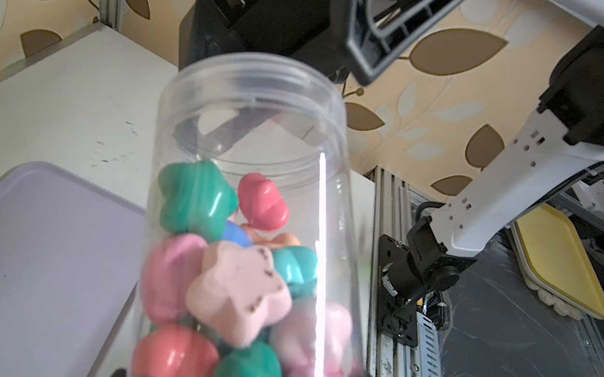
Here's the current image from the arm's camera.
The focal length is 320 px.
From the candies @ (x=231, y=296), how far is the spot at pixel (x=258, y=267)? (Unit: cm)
about 0.9 centimeters
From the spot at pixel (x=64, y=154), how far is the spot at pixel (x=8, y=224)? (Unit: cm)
about 13.3 centimeters
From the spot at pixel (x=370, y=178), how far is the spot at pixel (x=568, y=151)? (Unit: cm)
about 46.7 centimeters
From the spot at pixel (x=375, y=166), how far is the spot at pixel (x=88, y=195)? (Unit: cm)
about 64.8 centimeters
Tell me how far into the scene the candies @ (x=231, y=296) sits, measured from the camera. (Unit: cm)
about 7.2 centimeters
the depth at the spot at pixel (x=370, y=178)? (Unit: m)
about 0.844 meters
